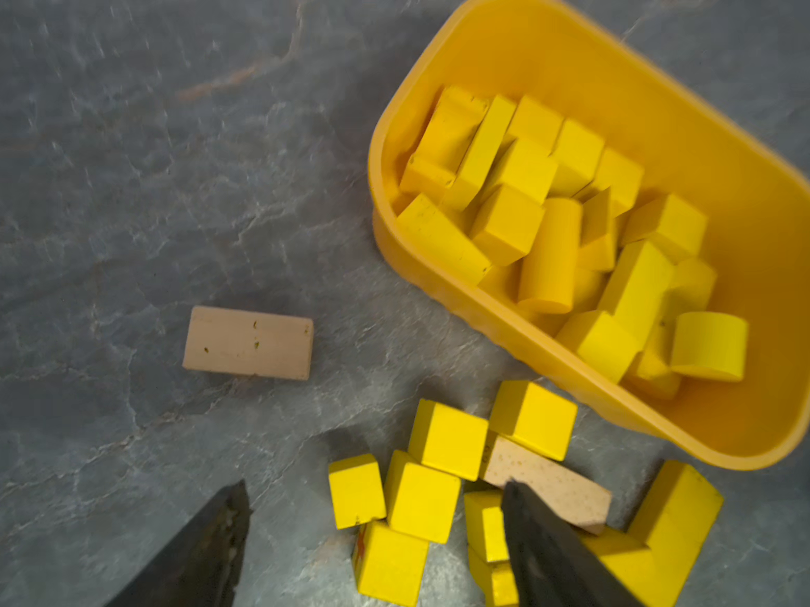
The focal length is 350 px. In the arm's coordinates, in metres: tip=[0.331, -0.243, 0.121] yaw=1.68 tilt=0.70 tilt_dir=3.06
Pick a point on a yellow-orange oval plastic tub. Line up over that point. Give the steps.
Yellow-orange oval plastic tub: at (515, 48)
Where the gripper would land: (337, 445)
Gap right in the image ~ 0.100 m
Gap up in the image ~ 0.212 m
Image right, in the arm's axes = (cos(yaw), sin(yaw)) = (cos(1.68), sin(1.68)) = (-0.109, 0.994)
Image up, in the arm's axes = (-sin(yaw), cos(yaw)) = (-0.994, -0.109)
Move = gap right * image right + gap up * image up = 0.100 * (-0.109, 0.994) + 0.212 * (-0.994, -0.109) = (-0.222, 0.076) m
Goal = tip + move = (0.331, -0.243) + (-0.222, 0.076) = (0.109, -0.167) m
Length of the move = sqrt((-0.222)**2 + 0.076**2) = 0.235 m
Already lined up (within 0.02 m)? 0.235 >= 0.02, so no
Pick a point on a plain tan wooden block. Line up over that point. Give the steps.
Plain tan wooden block: at (238, 343)
Where the gripper would land: (337, 445)
Gap right in the image ~ -0.051 m
Gap up in the image ~ 0.051 m
Image right, in the arm's axes = (cos(yaw), sin(yaw)) = (cos(1.68), sin(1.68)) = (-0.109, 0.994)
Image up, in the arm's axes = (-sin(yaw), cos(yaw)) = (-0.994, -0.109)
Move = gap right * image right + gap up * image up = -0.051 * (-0.109, 0.994) + 0.051 * (-0.994, -0.109) = (-0.045, -0.056) m
Goal = tip + move = (0.331, -0.243) + (-0.045, -0.056) = (0.286, -0.299) m
Length of the move = sqrt((-0.045)**2 + (-0.056)**2) = 0.072 m
Already lined up (within 0.02 m)? 0.072 >= 0.02, so no
